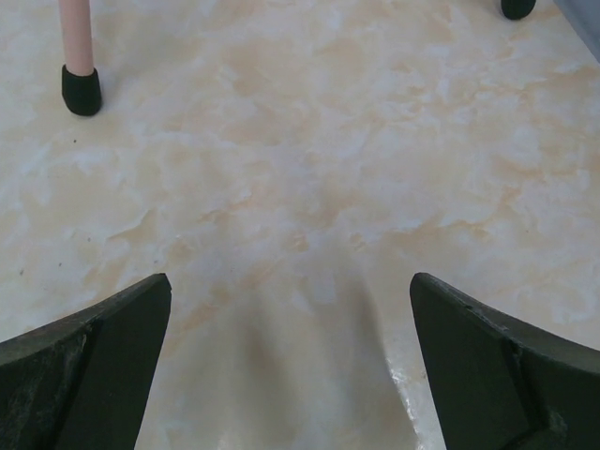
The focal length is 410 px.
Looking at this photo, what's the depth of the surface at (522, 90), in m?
0.244 metres
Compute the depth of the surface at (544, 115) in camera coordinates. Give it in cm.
23.7 centimetres
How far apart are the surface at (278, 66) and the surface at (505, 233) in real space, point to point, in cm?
16.4 centimetres
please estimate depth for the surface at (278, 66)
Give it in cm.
25.1 centimetres
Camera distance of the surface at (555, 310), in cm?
19.6 centimetres
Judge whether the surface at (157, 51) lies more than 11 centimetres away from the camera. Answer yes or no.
yes
